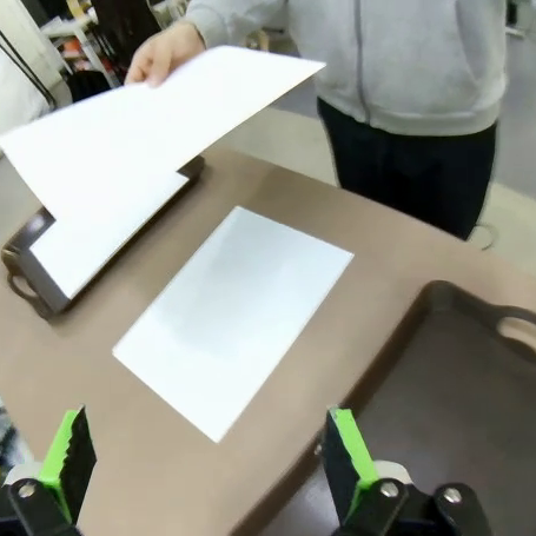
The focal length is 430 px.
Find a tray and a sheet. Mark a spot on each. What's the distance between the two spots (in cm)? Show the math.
Tray: at (458, 401), depth ~ 38.8 cm
Sheet: at (218, 330), depth ~ 55.7 cm
Offset in the image plane ~ 26.1 cm
Depth offset = 55.7 - 38.8 = 16.9 cm
Total distance = sqrt(offset in the image plane**2 + depth offset**2) = sqrt(26.1**2 + 16.9**2) = 31.1 cm
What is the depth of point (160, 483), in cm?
47.1
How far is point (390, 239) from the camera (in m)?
0.530
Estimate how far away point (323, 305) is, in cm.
51.8
